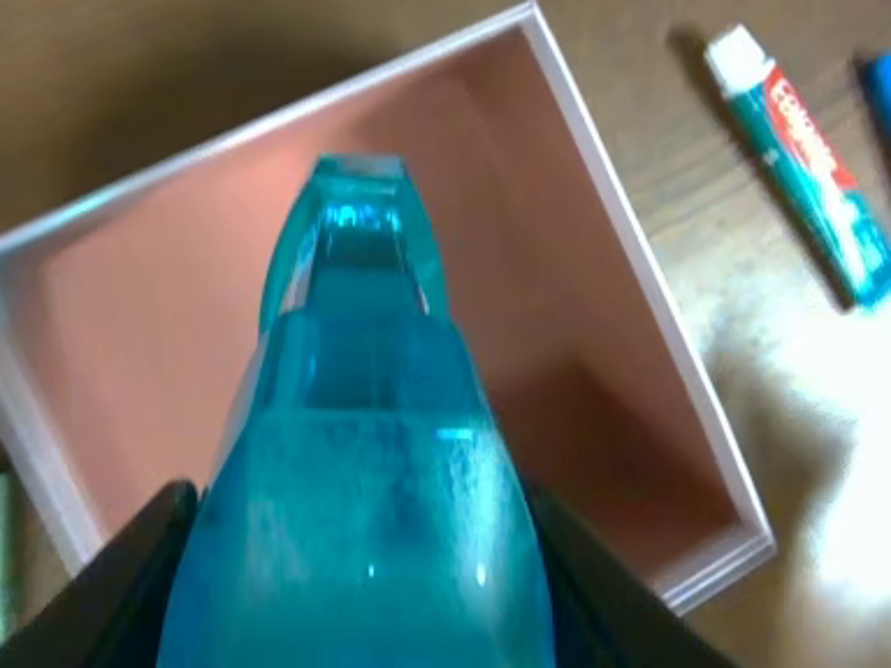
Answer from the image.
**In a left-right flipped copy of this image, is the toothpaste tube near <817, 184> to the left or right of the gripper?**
left

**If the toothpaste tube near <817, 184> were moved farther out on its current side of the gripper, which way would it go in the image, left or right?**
right

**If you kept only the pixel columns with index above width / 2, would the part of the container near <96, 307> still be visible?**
no

